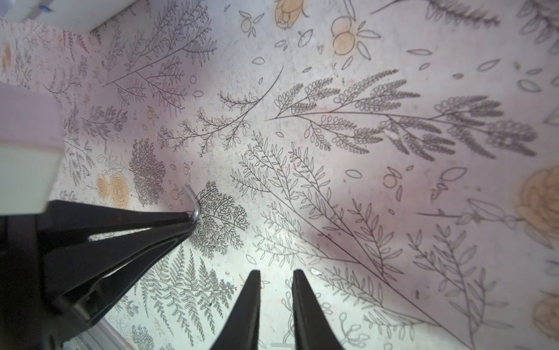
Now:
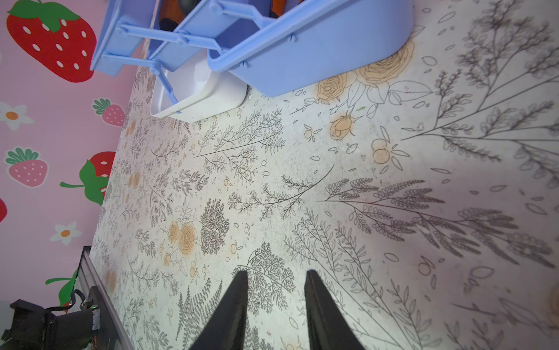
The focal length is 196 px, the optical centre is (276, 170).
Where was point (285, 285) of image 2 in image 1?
[238, 223]
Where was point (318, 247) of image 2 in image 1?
[271, 176]
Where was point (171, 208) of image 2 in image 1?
[91, 159]
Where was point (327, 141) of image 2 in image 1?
[272, 32]
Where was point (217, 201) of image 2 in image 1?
[145, 142]
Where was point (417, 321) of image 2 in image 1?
[378, 236]
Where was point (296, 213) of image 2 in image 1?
[241, 140]
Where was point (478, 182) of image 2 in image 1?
[465, 61]
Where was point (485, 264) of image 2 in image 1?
[458, 163]
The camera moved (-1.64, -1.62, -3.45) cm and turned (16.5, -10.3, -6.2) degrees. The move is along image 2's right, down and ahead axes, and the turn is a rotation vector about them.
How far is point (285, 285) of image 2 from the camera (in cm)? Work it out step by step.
Match in image 1: (238, 223)
Lens distortion: small, but non-square pixels can throw off triangulation
Depth ~ 16.3 cm
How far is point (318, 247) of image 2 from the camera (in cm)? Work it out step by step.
Match in image 1: (271, 176)
Lens distortion: small
Corrected for the turn = (271, 176) rotated by (-16.5, 10.3, 6.2) degrees = (303, 236)
Disparity in x = 303 - 318 = -15 px
Pixels from centre = 303 - 276 = 27 px
Depth = (focal length * move right - pixels from centre * move ahead) / disparity = (196 * (-1.64) - 27 * (-3.45)) / (-15) = (-321.44 - (-93.15)) / (-15) = -228.29 / (-15) = 15.2 cm
